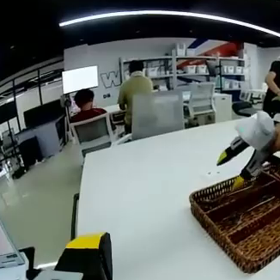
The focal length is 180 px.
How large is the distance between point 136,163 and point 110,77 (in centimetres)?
443.7

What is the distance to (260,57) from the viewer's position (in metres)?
4.916

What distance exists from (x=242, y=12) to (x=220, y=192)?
4557mm

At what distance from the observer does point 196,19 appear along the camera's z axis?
12.753 feet

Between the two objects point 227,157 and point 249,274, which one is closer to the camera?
point 249,274

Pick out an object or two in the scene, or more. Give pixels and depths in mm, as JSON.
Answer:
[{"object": "white table", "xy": [146, 205], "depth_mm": 507}, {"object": "wicker tray", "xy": [216, 215], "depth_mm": 372}]

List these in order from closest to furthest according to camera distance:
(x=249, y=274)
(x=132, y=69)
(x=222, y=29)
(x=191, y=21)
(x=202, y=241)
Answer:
(x=249, y=274), (x=202, y=241), (x=132, y=69), (x=191, y=21), (x=222, y=29)

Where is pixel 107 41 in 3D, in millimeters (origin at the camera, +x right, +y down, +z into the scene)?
(-1111, -2651, 4443)

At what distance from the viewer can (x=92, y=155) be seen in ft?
3.375

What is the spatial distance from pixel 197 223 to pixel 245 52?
20.664 ft

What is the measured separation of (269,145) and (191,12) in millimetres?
4338

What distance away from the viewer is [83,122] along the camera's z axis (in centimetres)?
187.3

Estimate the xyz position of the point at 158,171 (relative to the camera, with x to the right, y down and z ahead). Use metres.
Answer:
(0.071, 0.122, 0.695)

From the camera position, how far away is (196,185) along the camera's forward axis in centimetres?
54.7

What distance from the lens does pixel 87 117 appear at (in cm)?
194.9

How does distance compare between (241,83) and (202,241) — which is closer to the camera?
(202,241)

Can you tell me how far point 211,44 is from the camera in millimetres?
4733

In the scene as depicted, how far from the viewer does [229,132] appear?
0.977 m
